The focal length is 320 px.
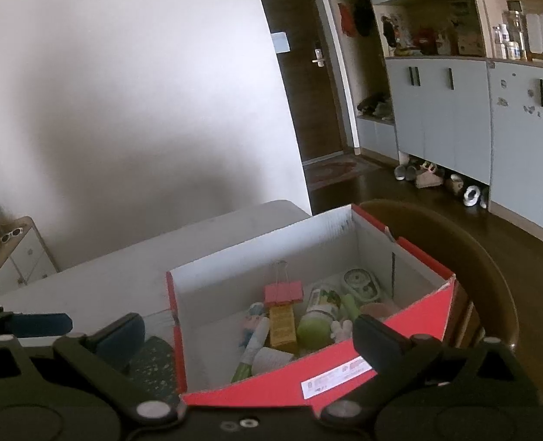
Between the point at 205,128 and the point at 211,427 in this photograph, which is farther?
the point at 205,128

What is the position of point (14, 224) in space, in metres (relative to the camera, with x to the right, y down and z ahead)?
(-1.080, -0.007, 1.054)

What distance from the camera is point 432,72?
1747 millimetres

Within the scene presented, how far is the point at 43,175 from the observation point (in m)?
1.07

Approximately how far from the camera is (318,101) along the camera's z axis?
2.86 meters

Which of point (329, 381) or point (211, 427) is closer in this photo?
point (211, 427)

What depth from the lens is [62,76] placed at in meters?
0.97

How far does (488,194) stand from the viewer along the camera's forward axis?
1701 mm

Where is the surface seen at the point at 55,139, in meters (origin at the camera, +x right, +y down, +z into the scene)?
(-0.847, -0.340, 1.047)

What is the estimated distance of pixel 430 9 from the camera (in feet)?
5.77

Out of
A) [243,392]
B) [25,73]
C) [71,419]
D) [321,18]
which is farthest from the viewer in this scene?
[321,18]

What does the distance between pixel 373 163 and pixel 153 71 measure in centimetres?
216.0

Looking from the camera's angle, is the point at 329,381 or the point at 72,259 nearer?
the point at 329,381

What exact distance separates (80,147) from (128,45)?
44.7 cm

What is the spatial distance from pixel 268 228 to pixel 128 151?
0.83 metres

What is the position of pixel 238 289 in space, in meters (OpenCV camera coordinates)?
(-0.046, 0.096, 0.442)

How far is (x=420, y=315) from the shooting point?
0.842 feet

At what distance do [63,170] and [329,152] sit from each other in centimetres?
246.3

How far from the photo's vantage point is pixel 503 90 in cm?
128.9

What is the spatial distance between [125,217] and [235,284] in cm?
100.6

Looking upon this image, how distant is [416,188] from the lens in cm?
222.6

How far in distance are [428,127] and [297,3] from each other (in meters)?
1.61

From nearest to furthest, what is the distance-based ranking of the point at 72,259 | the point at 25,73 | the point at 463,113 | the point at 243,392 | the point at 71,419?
1. the point at 71,419
2. the point at 243,392
3. the point at 25,73
4. the point at 72,259
5. the point at 463,113
